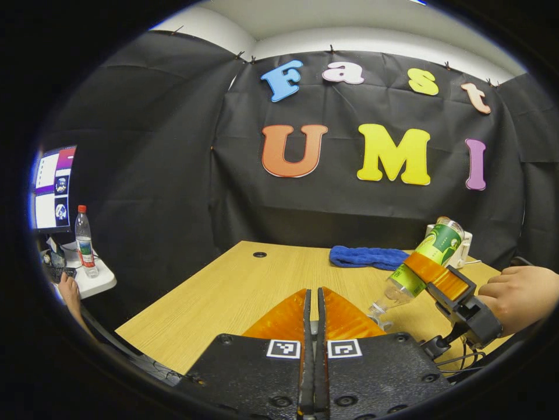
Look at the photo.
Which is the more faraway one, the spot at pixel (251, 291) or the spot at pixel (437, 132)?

the spot at pixel (437, 132)

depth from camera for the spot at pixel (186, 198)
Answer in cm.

78.0 centimetres

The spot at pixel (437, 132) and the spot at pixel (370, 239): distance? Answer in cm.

66.1 centimetres

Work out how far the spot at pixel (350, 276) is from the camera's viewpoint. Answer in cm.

49.6 centimetres

